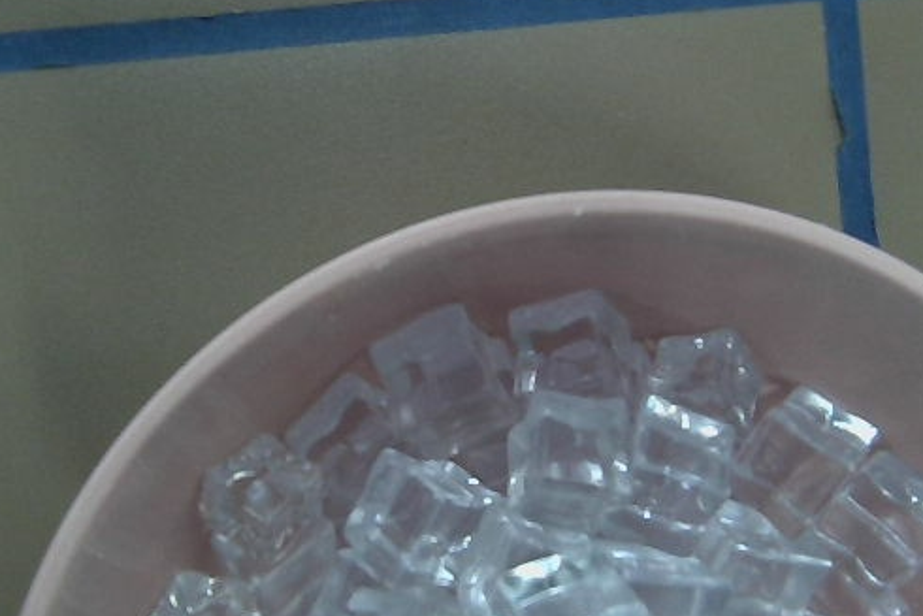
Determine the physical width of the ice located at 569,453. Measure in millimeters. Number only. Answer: 24
